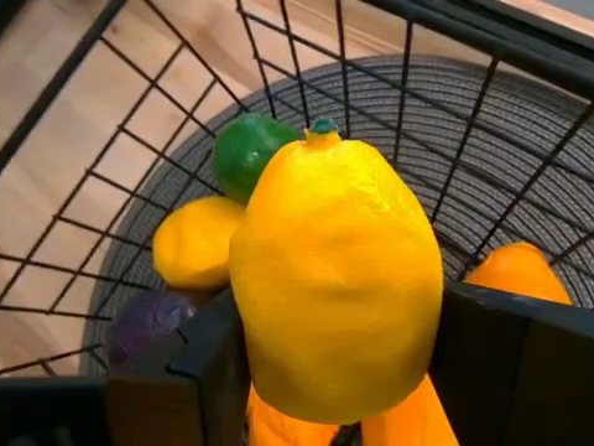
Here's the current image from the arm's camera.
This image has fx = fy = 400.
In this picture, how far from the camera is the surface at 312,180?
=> Roughly 7.8 centimetres from the viewpoint.
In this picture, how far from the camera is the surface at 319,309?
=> Roughly 7.9 centimetres from the viewpoint.
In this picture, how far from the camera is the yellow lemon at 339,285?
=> Roughly 7.8 centimetres from the viewpoint.
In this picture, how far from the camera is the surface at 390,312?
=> Roughly 7.9 centimetres from the viewpoint.
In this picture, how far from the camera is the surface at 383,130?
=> Roughly 25.1 centimetres from the viewpoint.
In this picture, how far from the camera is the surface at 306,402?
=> Roughly 8.8 centimetres from the viewpoint.
